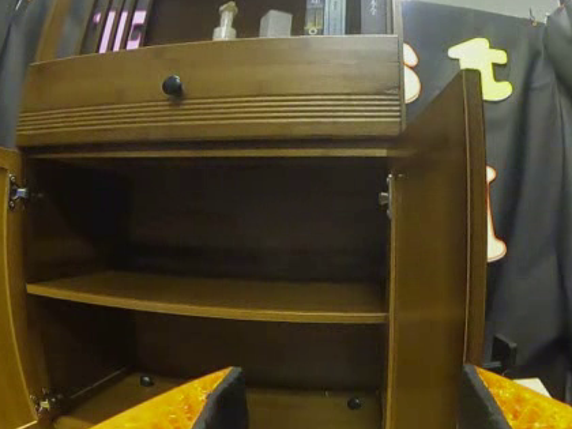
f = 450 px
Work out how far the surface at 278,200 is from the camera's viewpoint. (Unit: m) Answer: approx. 0.859 m
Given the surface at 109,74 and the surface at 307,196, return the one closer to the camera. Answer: the surface at 109,74
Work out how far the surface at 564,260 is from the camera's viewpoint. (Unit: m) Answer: approx. 1.004 m
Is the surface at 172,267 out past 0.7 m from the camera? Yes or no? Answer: yes
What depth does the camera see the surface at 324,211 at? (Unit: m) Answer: approx. 0.846 m
